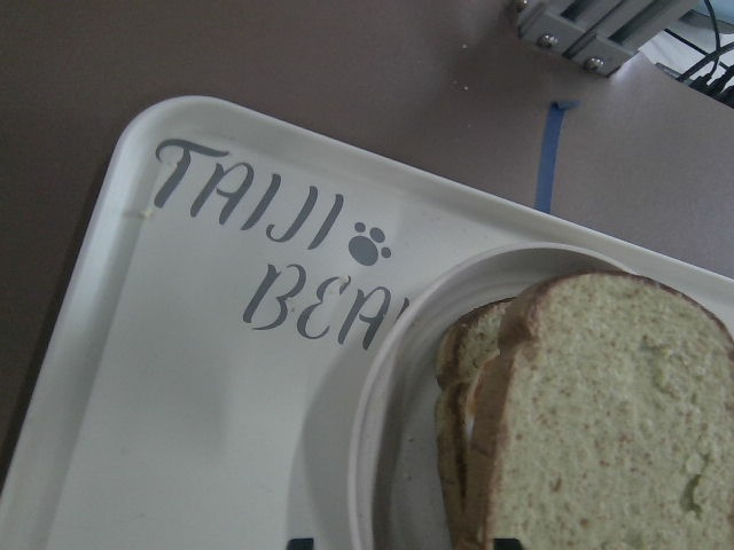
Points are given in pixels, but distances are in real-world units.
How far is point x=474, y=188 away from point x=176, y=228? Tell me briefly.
Around 14.4 centimeters, point to point.
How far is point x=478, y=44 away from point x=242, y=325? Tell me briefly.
Around 20.0 centimeters, point to point.
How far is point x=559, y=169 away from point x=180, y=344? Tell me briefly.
Around 21.4 centimeters, point to point.
